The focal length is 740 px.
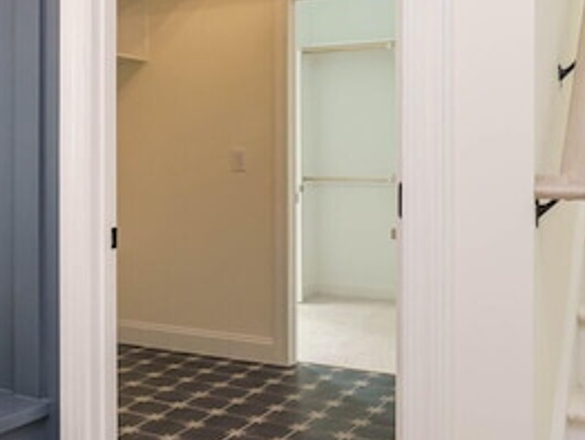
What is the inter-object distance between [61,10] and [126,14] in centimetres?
290

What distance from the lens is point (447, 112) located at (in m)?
1.64

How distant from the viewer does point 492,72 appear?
1.60 metres

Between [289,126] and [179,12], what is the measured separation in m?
1.09

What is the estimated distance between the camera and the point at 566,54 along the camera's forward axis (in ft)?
7.43

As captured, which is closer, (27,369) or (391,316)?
(27,369)

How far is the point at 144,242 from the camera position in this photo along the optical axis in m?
4.99

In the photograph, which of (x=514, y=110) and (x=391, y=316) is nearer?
(x=514, y=110)

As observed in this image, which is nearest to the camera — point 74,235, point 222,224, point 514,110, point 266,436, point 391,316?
point 514,110

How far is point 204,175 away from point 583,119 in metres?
3.31

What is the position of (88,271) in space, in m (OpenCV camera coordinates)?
(-0.58, 0.14, 2.01)

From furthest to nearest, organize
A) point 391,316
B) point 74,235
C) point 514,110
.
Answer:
point 391,316 > point 74,235 > point 514,110

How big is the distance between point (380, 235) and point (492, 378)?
5.65 meters

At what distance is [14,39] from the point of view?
2.07 metres

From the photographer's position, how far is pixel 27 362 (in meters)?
2.09

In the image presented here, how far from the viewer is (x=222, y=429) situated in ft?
11.3

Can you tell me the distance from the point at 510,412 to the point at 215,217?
331cm

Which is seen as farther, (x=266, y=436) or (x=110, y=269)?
(x=266, y=436)

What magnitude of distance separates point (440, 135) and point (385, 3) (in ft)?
18.4

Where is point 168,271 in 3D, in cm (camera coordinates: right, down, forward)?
(-85, 34, 492)

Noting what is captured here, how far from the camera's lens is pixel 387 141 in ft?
23.5

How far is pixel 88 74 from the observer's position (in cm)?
200

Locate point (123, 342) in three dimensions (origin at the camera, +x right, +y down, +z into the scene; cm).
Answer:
(-120, 86, 511)
